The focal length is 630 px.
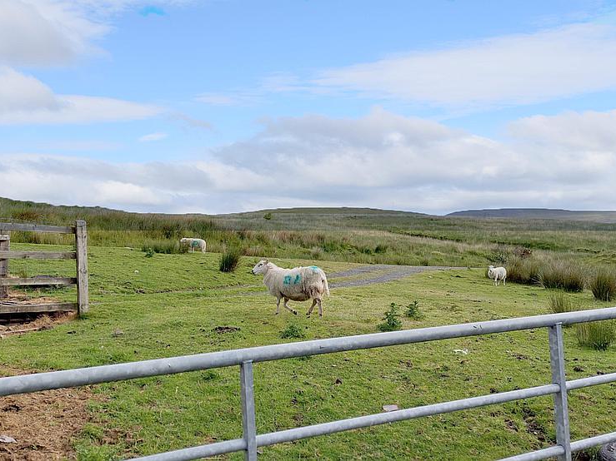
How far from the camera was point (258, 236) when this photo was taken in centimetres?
3045

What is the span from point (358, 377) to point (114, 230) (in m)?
22.2

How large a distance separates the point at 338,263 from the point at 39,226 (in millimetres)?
16524

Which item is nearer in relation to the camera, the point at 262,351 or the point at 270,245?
the point at 262,351

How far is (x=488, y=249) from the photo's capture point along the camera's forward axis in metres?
37.1

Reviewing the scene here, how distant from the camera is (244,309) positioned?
1204cm

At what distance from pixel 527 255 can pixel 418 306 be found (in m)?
17.0

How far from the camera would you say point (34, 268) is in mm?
16075

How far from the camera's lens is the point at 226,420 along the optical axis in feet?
19.2

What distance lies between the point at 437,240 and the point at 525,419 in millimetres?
39613

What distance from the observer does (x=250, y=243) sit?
29.2 metres

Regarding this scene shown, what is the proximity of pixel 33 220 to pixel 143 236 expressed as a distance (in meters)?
5.39

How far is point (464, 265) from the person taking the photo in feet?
103

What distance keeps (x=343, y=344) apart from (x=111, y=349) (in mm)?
6640

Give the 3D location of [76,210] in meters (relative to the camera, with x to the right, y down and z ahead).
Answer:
(-14.55, -1.28, 39.30)

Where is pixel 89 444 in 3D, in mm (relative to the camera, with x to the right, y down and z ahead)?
(-1818, 1787, 5213)

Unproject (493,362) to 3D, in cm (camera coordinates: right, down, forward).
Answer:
(234, 167, 804)

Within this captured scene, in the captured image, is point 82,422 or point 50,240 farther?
point 50,240

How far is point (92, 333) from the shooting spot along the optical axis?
10.2 m

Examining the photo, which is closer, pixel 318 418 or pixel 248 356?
pixel 248 356

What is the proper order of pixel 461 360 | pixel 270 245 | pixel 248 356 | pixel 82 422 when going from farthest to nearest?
pixel 270 245 > pixel 461 360 > pixel 82 422 > pixel 248 356

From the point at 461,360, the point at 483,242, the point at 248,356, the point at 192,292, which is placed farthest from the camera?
the point at 483,242

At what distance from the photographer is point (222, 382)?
22.4ft
